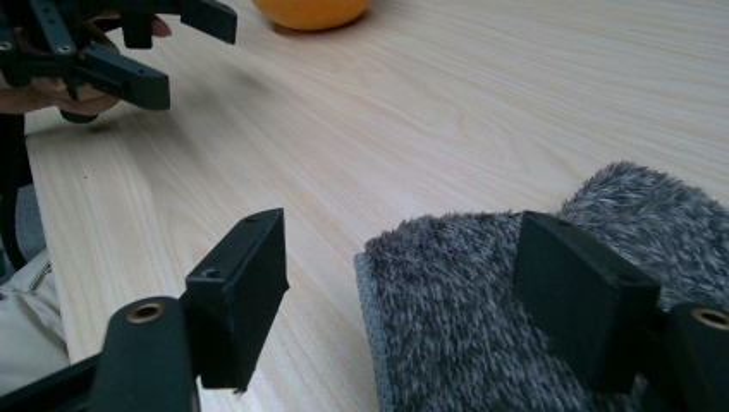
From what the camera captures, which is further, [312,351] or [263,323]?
[312,351]

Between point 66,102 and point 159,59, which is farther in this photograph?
point 159,59

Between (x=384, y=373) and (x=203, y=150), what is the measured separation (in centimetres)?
21.4

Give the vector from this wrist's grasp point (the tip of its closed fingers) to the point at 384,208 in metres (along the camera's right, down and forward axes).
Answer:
(0.002, -0.005, 0.090)

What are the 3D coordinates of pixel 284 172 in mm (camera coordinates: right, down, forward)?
(-50, -21, 235)

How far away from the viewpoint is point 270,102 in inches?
11.70

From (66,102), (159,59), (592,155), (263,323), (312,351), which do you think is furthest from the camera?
(159,59)

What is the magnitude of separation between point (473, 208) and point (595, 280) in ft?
0.41

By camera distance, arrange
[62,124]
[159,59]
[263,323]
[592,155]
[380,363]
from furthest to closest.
[159,59] > [62,124] > [592,155] > [380,363] > [263,323]

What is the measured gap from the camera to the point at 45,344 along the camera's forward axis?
0.900ft

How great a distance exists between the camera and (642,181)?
0.15 metres

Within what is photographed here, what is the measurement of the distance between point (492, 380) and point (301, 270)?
0.10 metres

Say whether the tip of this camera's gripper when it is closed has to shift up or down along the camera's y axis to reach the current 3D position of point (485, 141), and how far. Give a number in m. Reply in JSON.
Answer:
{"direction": "up", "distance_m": 0.046}

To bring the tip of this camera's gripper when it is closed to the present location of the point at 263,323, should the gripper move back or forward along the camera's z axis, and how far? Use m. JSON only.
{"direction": "back", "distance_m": 0.031}

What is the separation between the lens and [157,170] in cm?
25.6

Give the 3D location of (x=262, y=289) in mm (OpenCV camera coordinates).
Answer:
(-22, 18, 80)

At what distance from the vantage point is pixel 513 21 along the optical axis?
1.092ft

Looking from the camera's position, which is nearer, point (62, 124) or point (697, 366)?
point (697, 366)

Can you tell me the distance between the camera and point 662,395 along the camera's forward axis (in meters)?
0.06

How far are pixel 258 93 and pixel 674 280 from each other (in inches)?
11.50

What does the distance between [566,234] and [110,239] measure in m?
0.23

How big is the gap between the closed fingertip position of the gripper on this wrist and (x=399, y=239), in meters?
0.03

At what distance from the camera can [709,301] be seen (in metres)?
0.12

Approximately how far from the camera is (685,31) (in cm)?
27.8

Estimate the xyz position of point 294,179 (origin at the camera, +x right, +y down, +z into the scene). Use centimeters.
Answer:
(-4.2, -1.6, 22.9)

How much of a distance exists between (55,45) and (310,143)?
144 millimetres

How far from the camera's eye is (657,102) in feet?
0.75
